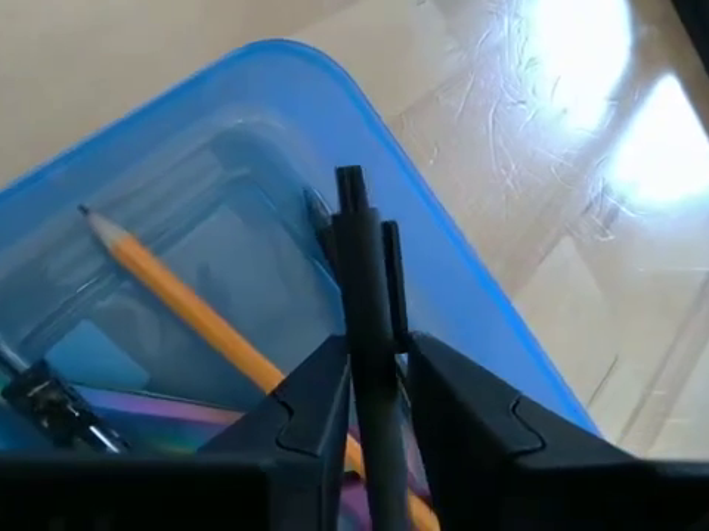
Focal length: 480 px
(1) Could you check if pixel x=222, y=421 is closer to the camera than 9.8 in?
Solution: Yes.
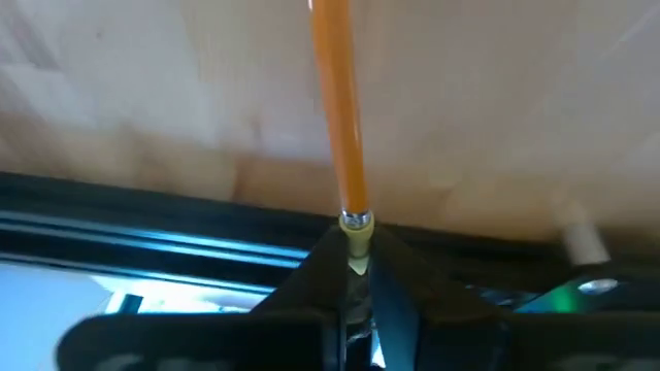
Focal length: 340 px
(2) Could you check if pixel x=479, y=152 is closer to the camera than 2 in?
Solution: No.
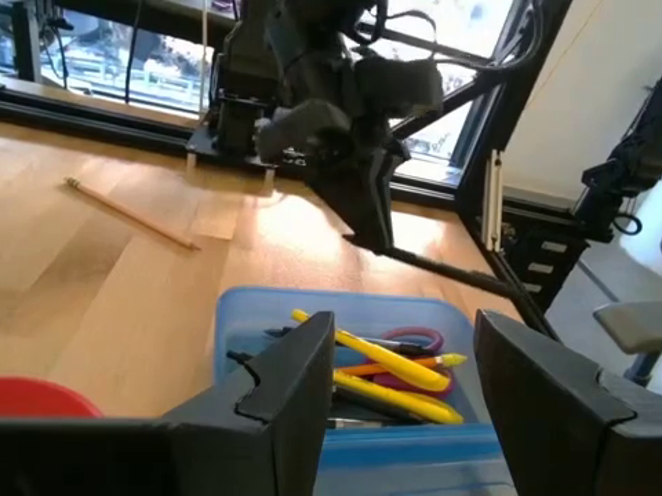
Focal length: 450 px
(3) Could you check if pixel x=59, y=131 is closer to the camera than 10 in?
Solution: No.
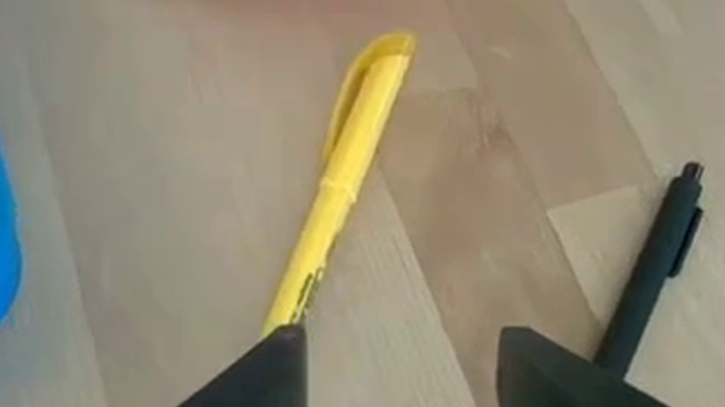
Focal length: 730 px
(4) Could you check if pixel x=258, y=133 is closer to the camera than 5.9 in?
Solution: No.
